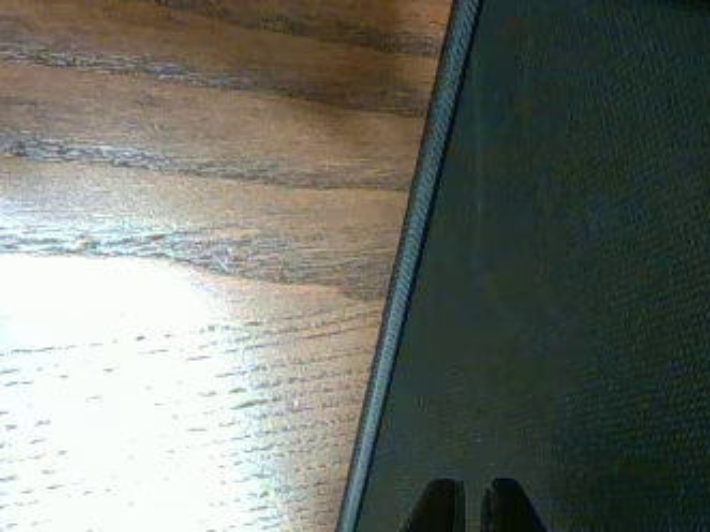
Range to the spot at pixel <406, 294>, in inches? Round it. 5 in
What is the direct line distance between the spot at pixel <406, 294> and the spot at pixel <477, 56>, in inches? Round it. 2 in
Is it the spot at pixel <563, 389> or the spot at pixel <466, 86> that's closer to the camera? the spot at pixel <563, 389>
